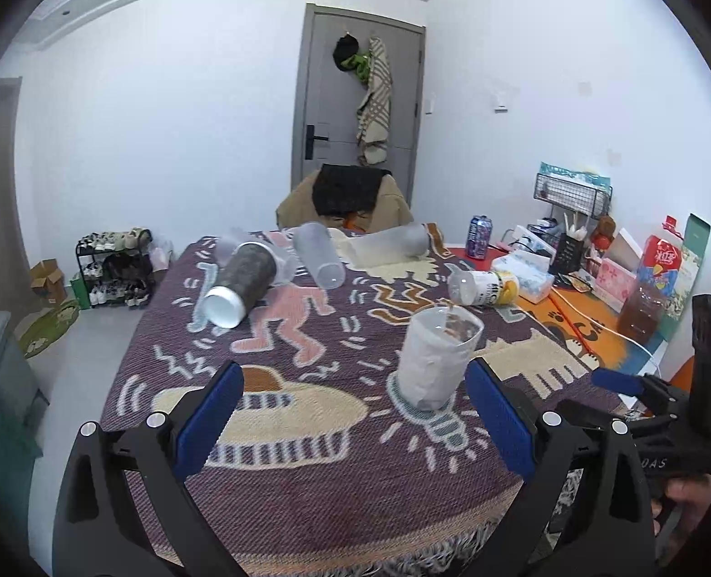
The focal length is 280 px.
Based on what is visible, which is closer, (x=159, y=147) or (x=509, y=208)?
(x=509, y=208)

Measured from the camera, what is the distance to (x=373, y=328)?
1.333ft

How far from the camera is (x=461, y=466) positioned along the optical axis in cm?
21.4

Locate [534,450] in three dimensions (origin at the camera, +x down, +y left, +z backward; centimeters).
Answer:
(4.6, -5.1, -5.7)

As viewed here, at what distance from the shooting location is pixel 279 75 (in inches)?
53.57

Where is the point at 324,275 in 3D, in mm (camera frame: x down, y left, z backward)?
(-23, 53, -485)

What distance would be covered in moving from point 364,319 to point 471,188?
4.229 feet

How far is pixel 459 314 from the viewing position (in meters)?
0.269

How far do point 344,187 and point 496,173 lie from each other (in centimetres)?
75.7

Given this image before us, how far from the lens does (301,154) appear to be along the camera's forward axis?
1.672 metres

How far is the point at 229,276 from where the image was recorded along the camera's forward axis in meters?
0.372

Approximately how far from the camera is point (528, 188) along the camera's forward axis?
0.992 m

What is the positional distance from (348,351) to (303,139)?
5.526 feet

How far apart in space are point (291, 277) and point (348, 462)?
0.370 m

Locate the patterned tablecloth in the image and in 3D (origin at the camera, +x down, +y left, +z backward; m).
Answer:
(307, 491), at (0.172, 0.040, -0.188)

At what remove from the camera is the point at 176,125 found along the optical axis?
1.301 m

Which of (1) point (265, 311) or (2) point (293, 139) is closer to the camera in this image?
(1) point (265, 311)

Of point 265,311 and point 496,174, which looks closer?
point 265,311
